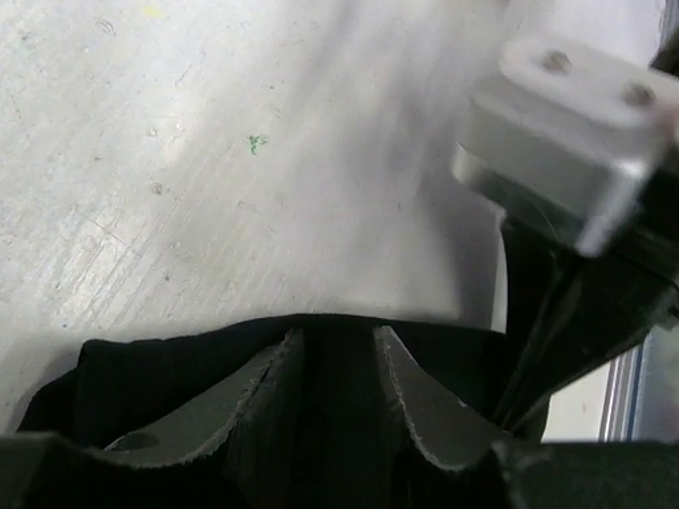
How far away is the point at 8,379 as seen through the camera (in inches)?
4.02

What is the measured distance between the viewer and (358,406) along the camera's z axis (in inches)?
6.85

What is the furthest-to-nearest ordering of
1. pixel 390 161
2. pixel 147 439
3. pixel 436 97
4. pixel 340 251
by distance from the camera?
pixel 436 97
pixel 390 161
pixel 340 251
pixel 147 439

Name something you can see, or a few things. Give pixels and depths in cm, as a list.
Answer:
- black cloth (158, 369): 12.3 cm

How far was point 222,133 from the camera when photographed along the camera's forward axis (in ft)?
0.452

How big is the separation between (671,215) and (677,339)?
66.8 centimetres

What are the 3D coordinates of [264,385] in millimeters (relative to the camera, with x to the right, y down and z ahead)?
(-14, 25, 101)

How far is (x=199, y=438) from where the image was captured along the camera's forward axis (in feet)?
0.243

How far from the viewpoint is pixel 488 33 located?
0.832 ft

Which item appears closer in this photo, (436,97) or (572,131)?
(572,131)

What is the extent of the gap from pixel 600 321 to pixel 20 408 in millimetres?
162

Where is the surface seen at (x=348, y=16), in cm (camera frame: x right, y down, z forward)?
(0.3, -8.1, 17.5)

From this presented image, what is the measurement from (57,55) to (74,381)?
6.8 centimetres

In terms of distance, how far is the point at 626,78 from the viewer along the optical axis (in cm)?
10.8

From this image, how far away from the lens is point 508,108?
0.108 m

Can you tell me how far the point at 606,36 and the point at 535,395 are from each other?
1.128ft

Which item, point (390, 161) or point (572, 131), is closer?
point (572, 131)

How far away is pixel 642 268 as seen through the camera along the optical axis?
146 millimetres
